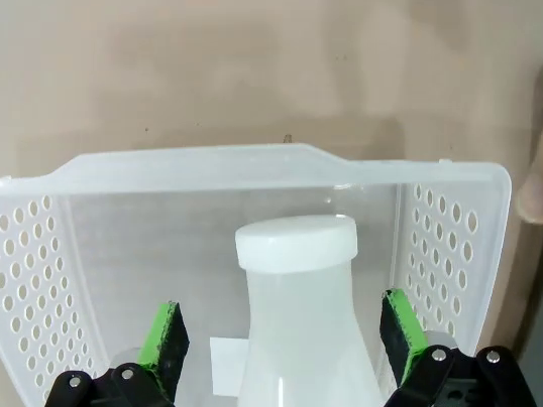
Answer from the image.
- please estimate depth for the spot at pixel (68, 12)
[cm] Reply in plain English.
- Roughly 15.5 cm from the viewpoint.
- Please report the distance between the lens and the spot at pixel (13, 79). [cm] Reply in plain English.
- The camera is 16.3 cm from the spot at pixel (13, 79).
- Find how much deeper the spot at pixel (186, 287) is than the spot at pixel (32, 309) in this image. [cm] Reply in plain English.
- 4.4 cm more distance.
